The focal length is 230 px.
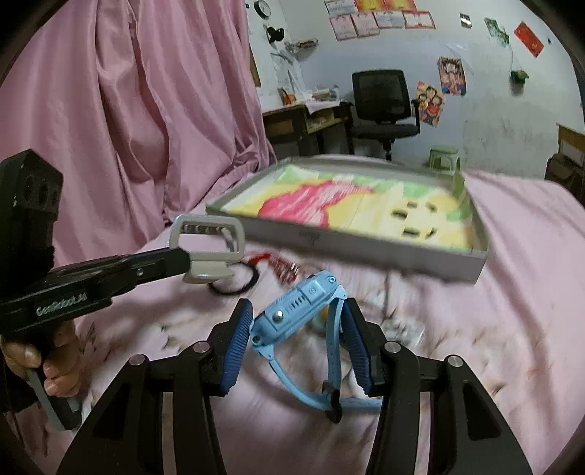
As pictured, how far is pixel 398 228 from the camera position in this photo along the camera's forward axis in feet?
0.834

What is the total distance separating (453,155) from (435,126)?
0.385 meters

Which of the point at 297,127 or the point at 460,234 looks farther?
the point at 297,127

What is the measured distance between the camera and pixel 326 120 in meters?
1.324

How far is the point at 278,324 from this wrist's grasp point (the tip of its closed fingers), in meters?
0.031

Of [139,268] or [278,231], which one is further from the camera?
[278,231]

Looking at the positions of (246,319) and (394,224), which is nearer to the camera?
(246,319)

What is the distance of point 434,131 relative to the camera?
1.526 meters

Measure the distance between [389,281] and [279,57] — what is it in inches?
76.91

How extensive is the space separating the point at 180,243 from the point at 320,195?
0.229 m

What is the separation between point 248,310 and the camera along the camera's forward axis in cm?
10.7

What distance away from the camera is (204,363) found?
0.068 meters

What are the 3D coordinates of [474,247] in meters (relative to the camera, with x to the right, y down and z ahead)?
(0.198, 0.002, 0.190)

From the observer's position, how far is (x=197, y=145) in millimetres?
774

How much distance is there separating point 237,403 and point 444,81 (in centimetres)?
229.8

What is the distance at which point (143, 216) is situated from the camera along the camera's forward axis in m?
0.464

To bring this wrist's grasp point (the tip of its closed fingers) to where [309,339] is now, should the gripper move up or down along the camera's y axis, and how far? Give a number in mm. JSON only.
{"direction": "down", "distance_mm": 33}

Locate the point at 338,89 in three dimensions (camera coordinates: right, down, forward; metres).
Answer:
(0.391, -1.402, 1.627)

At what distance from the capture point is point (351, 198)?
0.333 meters

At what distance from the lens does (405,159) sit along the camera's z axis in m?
1.794

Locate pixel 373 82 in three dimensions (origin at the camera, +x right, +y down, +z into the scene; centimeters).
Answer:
(64.7, -133.0, 138.8)

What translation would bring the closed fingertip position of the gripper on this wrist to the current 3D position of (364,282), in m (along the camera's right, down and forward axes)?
(0.063, -0.003, 0.068)

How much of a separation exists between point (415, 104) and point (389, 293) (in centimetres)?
168.0

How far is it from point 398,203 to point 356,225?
94mm

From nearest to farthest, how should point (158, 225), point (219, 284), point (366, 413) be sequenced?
point (366, 413), point (219, 284), point (158, 225)

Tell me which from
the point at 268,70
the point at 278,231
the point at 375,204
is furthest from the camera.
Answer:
the point at 268,70

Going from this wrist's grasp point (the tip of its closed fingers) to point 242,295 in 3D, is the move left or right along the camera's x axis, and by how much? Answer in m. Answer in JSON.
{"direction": "left", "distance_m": 0.048}
